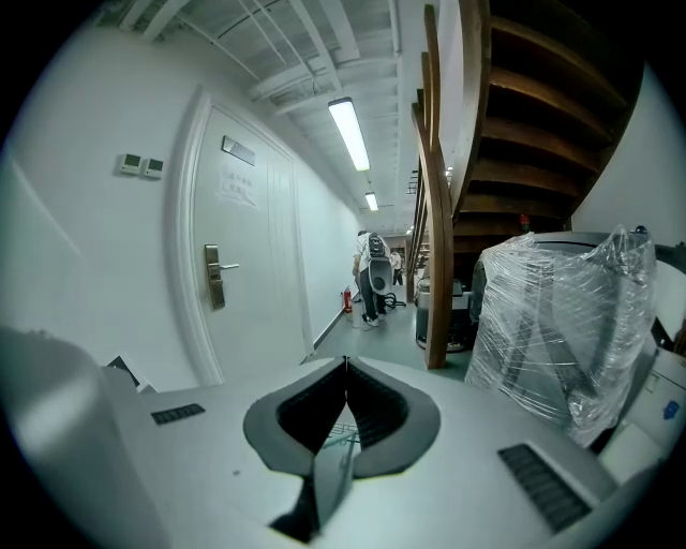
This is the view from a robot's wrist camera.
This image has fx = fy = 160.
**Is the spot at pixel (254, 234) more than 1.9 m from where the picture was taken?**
no

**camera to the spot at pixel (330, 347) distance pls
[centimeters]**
about 207 cm

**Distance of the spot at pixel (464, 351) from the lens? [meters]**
about 1.58 m

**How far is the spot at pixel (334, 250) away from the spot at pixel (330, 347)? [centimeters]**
about 171 cm

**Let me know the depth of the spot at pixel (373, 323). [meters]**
about 2.71 m

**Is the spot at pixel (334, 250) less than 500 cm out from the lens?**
yes

